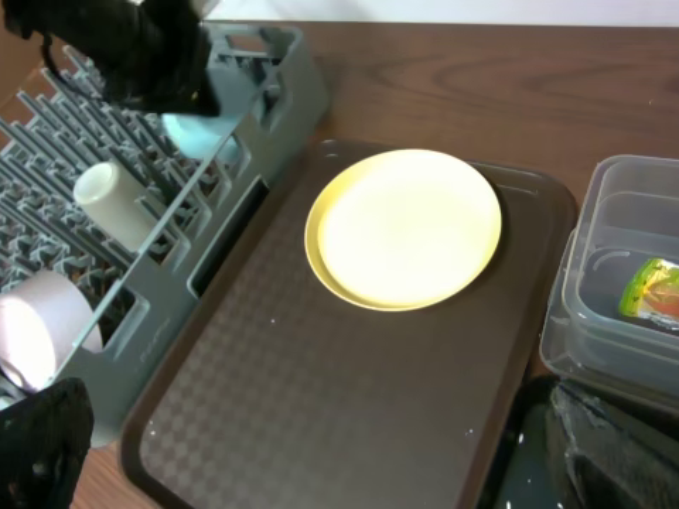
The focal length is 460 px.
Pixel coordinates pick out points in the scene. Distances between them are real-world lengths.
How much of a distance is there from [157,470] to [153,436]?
0.031 meters

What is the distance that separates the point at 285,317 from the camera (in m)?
0.440

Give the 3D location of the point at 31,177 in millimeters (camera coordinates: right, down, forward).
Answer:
(-423, -106, 602)

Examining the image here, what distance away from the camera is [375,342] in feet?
1.327

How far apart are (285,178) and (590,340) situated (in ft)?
1.163

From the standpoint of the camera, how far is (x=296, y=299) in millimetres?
448

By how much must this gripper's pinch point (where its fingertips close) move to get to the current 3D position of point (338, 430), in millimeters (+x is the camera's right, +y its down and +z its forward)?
(5, 109, 279)

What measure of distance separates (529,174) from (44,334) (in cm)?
46.4

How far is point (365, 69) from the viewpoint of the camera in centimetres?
61.1

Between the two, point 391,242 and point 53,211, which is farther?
point 53,211

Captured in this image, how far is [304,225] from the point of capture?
494mm

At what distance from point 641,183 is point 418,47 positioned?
0.370 m

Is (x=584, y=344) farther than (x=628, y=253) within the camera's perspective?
No

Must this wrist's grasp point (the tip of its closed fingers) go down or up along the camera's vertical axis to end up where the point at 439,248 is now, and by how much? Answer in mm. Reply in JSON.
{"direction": "up", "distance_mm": 40}

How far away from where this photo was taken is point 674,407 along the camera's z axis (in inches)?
12.58

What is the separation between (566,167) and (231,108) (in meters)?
0.348

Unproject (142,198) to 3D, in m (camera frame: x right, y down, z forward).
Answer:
(-0.206, -0.058, 0.465)

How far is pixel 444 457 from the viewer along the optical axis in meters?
0.345

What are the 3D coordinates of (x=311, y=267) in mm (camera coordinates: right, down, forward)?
(-27, 13, 438)

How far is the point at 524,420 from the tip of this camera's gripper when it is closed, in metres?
0.294

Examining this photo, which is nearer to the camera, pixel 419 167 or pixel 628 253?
pixel 628 253

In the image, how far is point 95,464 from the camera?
412mm

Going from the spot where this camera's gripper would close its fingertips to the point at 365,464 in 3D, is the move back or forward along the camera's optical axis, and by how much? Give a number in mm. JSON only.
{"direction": "forward", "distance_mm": 261}

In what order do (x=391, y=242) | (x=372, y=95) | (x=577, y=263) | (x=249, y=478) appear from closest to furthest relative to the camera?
(x=577, y=263), (x=249, y=478), (x=391, y=242), (x=372, y=95)

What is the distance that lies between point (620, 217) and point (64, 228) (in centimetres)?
56.8

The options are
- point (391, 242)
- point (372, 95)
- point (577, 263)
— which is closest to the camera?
point (577, 263)

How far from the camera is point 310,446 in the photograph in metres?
0.372
